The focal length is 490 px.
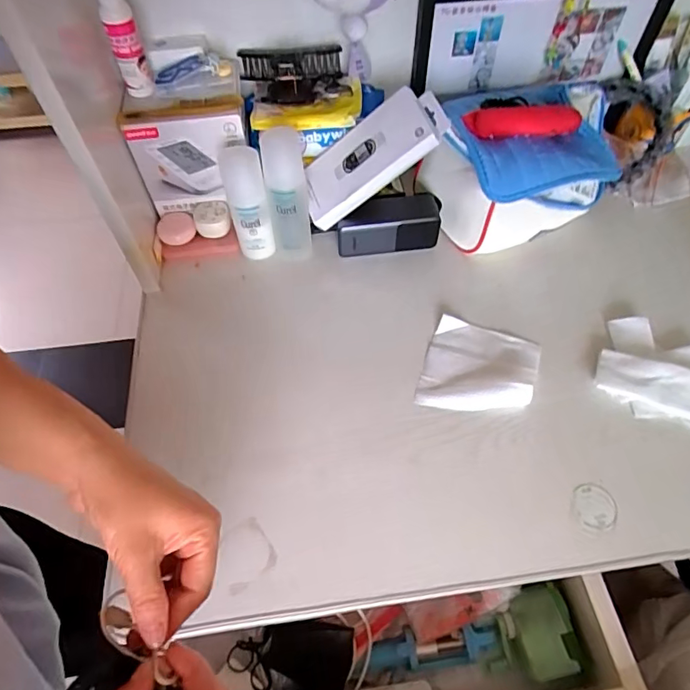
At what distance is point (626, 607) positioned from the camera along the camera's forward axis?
2.137ft

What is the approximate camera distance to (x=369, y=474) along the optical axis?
48.0 centimetres

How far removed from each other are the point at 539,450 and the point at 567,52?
20.63 inches

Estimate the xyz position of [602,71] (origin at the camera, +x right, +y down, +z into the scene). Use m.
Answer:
(0.355, -0.378, 0.671)

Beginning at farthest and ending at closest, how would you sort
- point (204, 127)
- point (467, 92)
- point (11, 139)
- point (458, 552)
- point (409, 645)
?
point (11, 139) > point (467, 92) > point (204, 127) > point (409, 645) > point (458, 552)

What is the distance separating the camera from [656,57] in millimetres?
661

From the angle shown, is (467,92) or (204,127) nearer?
(204,127)

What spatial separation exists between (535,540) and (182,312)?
46.4cm

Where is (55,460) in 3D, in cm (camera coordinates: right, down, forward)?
(-17.7, 7.0, 29.6)

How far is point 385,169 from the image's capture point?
55.1cm

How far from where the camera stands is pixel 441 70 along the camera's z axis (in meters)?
0.640

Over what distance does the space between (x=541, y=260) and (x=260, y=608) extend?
50.0cm

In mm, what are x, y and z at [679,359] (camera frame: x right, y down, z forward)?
(363, 16, 527)

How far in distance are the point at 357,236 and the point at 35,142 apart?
6.761ft

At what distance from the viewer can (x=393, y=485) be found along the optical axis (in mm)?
471

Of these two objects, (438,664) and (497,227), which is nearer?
(438,664)

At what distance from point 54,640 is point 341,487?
0.829 feet

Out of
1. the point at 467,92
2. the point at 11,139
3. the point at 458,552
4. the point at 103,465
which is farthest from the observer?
the point at 11,139

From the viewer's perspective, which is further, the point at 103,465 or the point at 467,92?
the point at 467,92

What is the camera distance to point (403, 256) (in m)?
0.634

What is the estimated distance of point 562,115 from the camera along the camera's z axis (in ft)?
1.785

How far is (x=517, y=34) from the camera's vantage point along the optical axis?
0.615 metres
